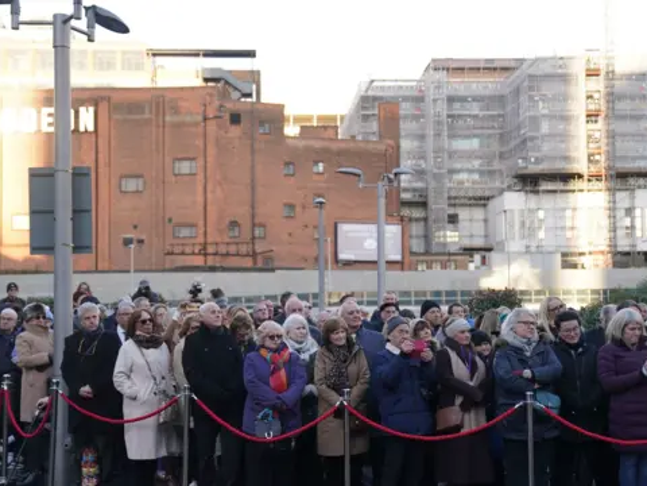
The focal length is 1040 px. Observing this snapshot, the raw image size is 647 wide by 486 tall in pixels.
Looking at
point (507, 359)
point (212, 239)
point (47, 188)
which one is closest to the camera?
point (507, 359)

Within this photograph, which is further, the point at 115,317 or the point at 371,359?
the point at 115,317

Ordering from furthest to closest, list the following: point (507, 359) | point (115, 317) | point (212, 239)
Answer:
point (212, 239), point (115, 317), point (507, 359)

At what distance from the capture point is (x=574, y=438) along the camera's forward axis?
33.3ft

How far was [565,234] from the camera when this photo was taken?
79757 mm

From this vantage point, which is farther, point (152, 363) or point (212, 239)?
point (212, 239)

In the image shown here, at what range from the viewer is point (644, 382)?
384 inches

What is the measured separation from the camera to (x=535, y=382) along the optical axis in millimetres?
9779

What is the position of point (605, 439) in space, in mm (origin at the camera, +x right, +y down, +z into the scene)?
(2584, 1795, 9582)

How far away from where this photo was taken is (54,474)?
1154cm

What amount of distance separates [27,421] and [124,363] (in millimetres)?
2280

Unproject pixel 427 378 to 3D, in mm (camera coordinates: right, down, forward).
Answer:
(1011, 1312, 10120)

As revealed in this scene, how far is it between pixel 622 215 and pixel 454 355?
237 ft

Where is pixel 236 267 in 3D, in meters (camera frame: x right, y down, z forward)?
(-5.26, 1.51, 63.07)

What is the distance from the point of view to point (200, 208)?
64924mm

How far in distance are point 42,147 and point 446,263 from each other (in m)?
31.4

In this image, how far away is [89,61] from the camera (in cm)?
7564

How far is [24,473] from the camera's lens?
42.3 ft

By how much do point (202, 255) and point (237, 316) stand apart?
5311 centimetres

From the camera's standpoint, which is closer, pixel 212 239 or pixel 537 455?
pixel 537 455

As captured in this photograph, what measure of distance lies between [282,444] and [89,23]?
5.18m

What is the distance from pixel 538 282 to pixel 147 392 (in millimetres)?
57716

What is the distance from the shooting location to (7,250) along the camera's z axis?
2500 inches
